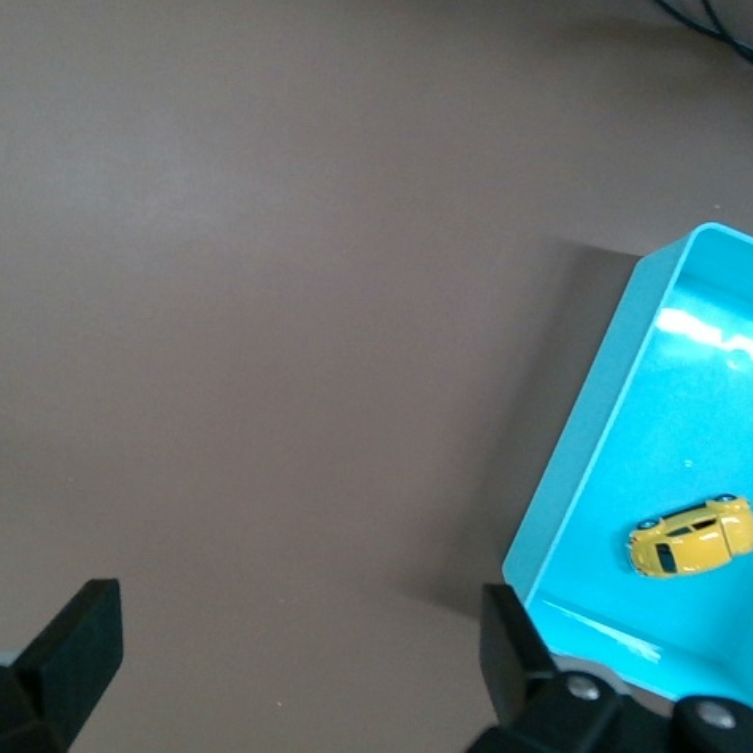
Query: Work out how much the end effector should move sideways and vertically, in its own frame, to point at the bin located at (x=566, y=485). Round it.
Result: 18 cm right, 6 cm down
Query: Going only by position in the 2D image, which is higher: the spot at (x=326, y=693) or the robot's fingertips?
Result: the robot's fingertips
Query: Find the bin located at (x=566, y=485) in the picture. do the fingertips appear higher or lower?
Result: lower
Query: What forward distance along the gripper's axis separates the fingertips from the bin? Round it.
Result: about 29 cm
